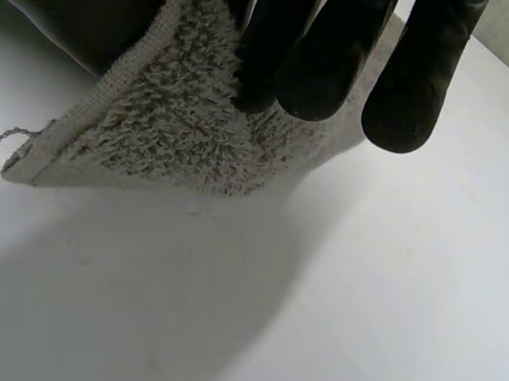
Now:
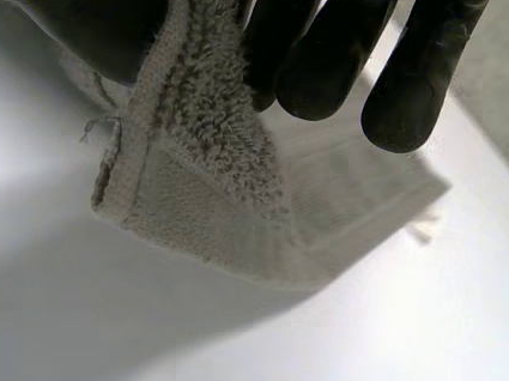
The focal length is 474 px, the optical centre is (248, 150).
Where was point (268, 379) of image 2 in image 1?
[370, 320]
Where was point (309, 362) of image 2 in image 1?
[407, 300]
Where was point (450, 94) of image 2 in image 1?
[474, 37]
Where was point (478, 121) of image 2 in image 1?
[507, 60]
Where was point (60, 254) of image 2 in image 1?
[127, 204]
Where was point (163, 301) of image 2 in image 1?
[245, 246]
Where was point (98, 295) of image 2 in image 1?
[176, 243]
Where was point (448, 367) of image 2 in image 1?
out of view
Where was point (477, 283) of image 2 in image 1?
out of view
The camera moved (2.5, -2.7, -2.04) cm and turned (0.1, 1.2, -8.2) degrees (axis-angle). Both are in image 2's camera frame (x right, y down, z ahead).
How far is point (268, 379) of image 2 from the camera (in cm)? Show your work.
Match in image 1: (370, 320)
Lens distortion: small
Without the rotation = (370, 320) rotated by (-0.1, -1.2, 8.2) degrees = (334, 335)
Shift in x = 334 − 268 = 66 px
Pixels from centre = 334 − 248 = 86 px
Depth = (focal length × move right − pixels from centre × move ahead) / shift = (474 × 2.5 − 86 × (-2.04)) / 66 = (1185 − (-175.44)) / 66 = 1360.44 / 66 = 20.6 cm
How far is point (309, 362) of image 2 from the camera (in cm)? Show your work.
Match in image 1: (407, 300)
Lens distortion: small
Without the rotation = (407, 300) rotated by (-0.1, -1.2, 8.2) degrees = (373, 320)
Shift in x = 373 − 309 = 64 px
Pixels from centre = 373 − 248 = 125 px
Depth = (focal length × move right − pixels from centre × move ahead) / shift = (474 × 2.5 − 125 × (-2.04)) / 64 = (1185 − (-255)) / 64 = 1440 / 64 = 22.5 cm
